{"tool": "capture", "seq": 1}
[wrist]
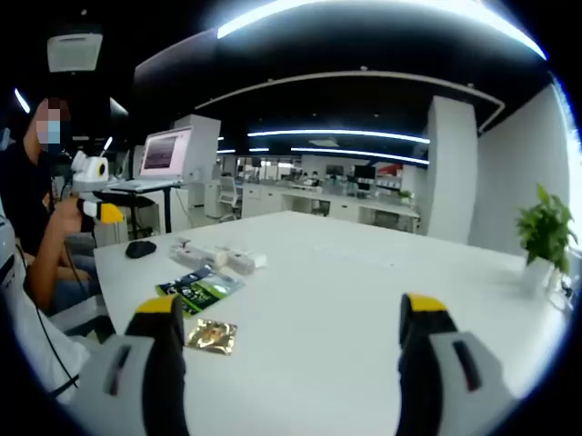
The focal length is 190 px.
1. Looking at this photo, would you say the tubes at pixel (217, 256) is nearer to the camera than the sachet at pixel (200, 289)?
no
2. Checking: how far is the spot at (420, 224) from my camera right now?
around 2.513 metres
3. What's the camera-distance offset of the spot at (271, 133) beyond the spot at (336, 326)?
around 4.624 metres
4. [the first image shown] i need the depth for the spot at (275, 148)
around 5.013 metres
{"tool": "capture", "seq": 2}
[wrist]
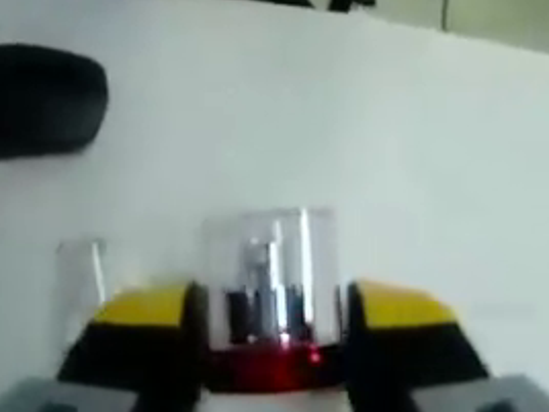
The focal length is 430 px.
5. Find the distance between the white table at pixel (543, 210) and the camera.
around 0.233 metres
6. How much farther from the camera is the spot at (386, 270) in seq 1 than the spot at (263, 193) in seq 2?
0.269 metres
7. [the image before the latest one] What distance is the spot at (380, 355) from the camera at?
around 0.192 metres
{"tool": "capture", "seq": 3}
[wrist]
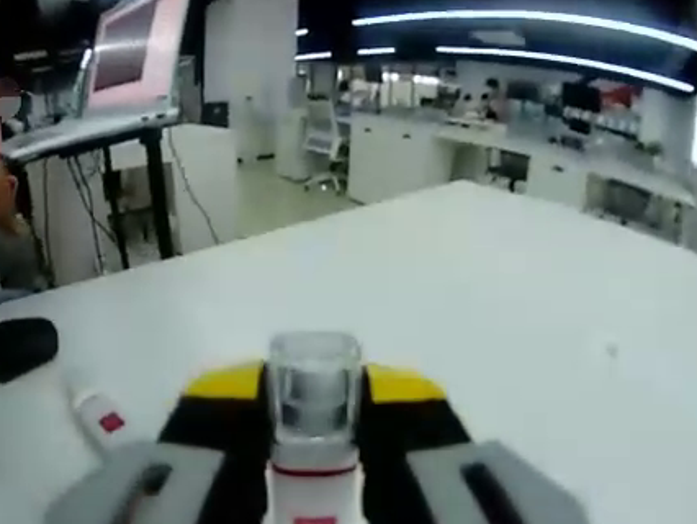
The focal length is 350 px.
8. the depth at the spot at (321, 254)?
around 0.461 metres
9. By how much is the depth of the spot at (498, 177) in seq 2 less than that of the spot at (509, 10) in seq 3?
2.991 metres
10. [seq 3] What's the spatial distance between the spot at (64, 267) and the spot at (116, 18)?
around 1.442 metres
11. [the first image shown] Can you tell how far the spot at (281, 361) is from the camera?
around 0.190 metres
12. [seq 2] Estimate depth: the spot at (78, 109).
around 0.192 metres
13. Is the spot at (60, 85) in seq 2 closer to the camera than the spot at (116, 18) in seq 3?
yes
